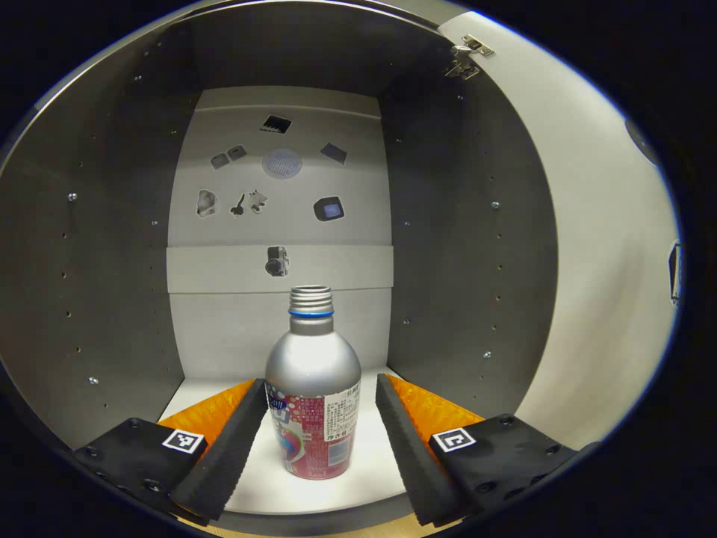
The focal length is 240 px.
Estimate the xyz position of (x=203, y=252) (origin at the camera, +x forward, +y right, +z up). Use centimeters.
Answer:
(26.9, -20.5, 2.7)

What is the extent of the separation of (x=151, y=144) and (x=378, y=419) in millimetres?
464

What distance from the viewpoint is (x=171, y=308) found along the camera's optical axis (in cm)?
25.6

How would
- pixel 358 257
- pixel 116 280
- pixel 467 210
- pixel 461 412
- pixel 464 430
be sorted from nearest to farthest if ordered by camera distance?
pixel 464 430 → pixel 461 412 → pixel 116 280 → pixel 467 210 → pixel 358 257

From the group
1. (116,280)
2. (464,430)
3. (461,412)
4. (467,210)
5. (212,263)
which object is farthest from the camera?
(212,263)

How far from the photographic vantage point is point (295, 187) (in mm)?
314

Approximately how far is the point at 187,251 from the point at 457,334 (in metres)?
0.357

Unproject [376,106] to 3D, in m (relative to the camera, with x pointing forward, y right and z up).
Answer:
(0.365, 0.051, 0.359)

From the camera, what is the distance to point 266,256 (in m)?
0.298

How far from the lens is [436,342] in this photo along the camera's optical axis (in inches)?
10.48

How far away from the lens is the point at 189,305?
0.265 metres

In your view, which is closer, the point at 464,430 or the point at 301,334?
the point at 464,430

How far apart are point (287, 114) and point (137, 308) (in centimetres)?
39.3

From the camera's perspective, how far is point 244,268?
0.947 ft

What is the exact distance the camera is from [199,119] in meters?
0.258

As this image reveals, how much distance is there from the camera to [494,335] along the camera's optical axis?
0.615ft

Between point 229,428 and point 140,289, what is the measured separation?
215 mm

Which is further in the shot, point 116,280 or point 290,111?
point 290,111

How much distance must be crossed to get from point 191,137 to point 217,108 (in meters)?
0.081

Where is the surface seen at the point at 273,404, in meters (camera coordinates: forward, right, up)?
(0.114, -0.047, -0.092)

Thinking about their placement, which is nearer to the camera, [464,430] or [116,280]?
[464,430]

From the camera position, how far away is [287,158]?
1.020 feet

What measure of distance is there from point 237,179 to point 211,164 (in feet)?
0.182
